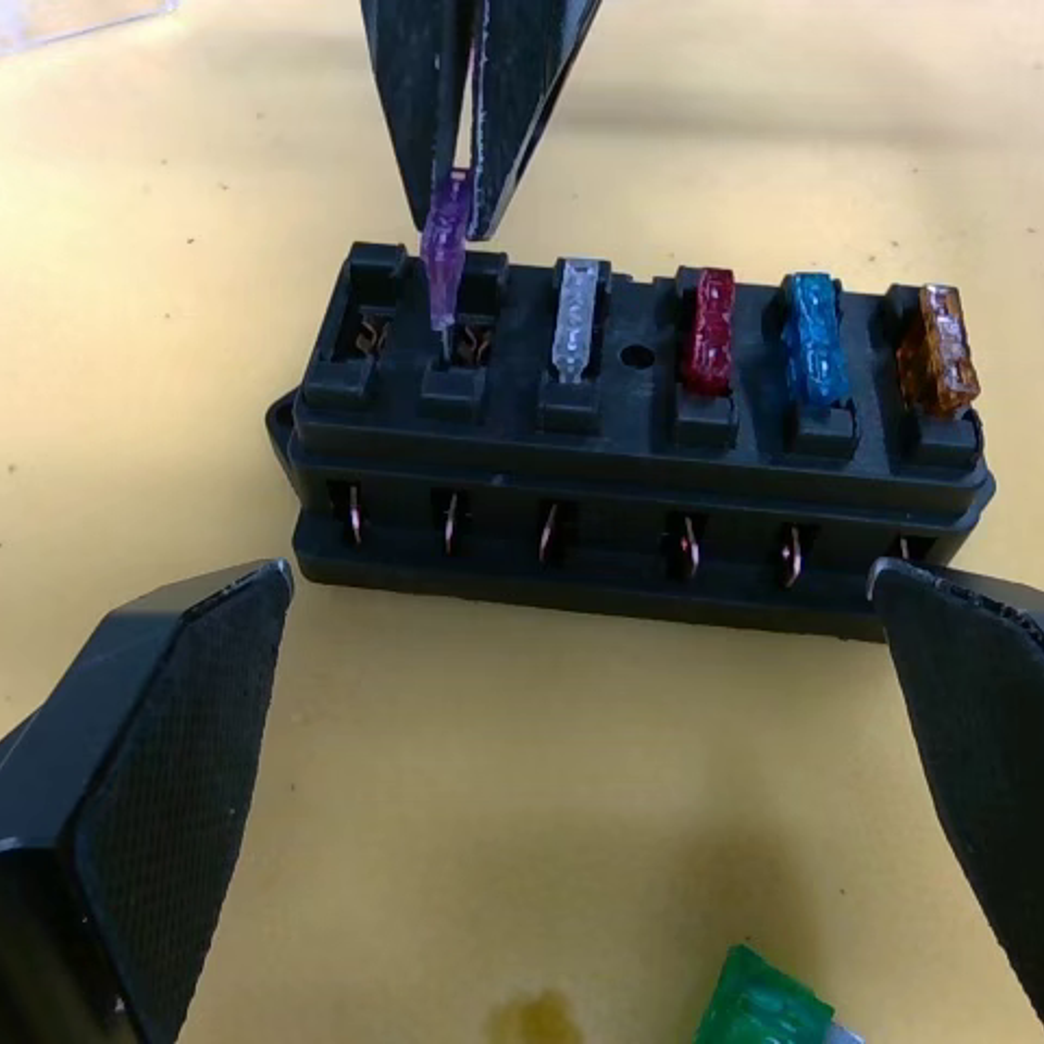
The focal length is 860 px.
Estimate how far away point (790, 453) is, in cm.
10.9
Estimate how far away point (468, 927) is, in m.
0.10
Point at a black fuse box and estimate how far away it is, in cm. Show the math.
Pixel: (468, 477)
Opposite edges: (270, 410), (988, 472)
Span in the image = sqrt((988 - 270)^2 + (472 - 410)^2) = 721 px
Physical span ≈ 10.4 cm
Depth = focal length * physical span / span in the image = 860 * 10.4 / 721 = 12.4 cm
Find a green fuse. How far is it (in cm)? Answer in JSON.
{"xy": [757, 1005], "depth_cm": 9.3}
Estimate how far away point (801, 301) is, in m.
0.11
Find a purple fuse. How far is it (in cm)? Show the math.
Pixel: (444, 229)
Opposite edges: (433, 330), (452, 170)
Span in the image = sqrt((452 - 433)^2 + (330 - 170)^2) = 161 px
Physical span ≈ 2.1 cm
Depth = focal length * physical span / span in the image = 860 * 2.1 / 161 = 11.2 cm
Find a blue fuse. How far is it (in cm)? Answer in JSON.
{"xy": [816, 375], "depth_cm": 10.8}
